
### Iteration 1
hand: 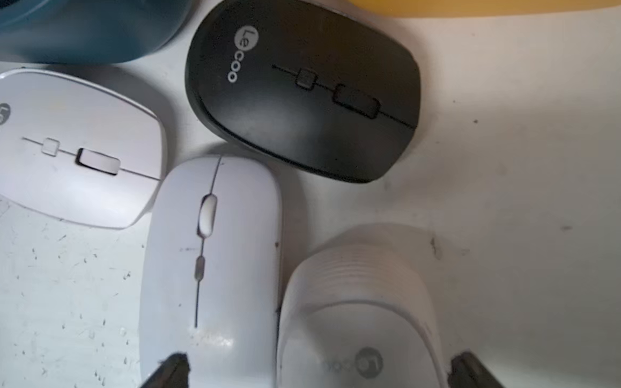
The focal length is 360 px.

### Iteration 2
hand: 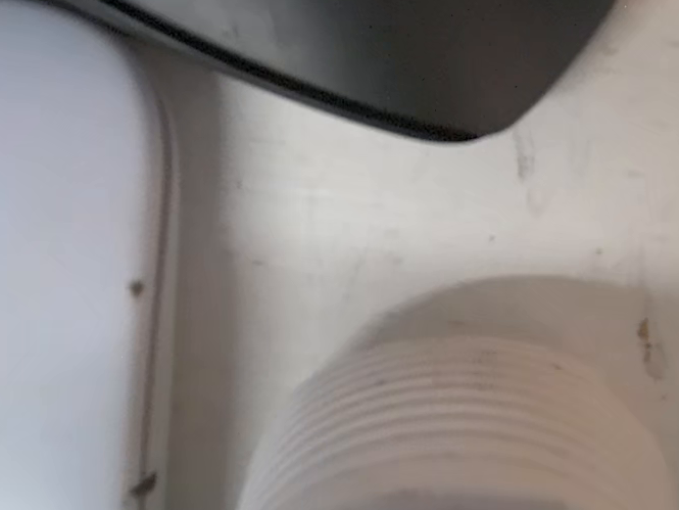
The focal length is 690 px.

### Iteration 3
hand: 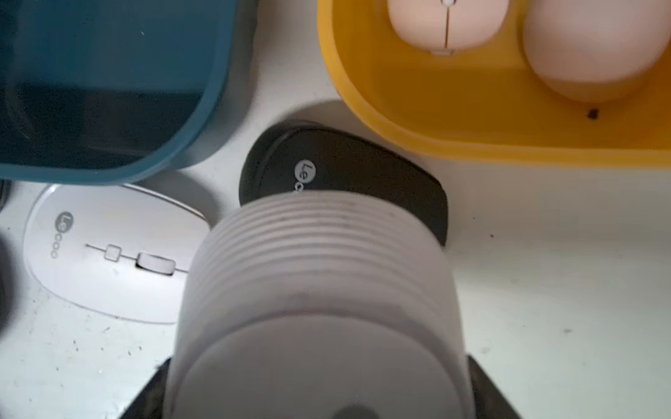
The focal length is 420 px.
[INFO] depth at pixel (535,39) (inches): 7.2
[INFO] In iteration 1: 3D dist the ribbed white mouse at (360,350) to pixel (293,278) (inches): 1.4
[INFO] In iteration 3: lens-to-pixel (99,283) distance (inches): 7.6
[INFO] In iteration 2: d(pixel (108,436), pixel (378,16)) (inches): 2.1
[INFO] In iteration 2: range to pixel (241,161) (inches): 4.1
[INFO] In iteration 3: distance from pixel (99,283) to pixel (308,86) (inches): 5.2
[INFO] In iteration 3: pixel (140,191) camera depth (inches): 7.7
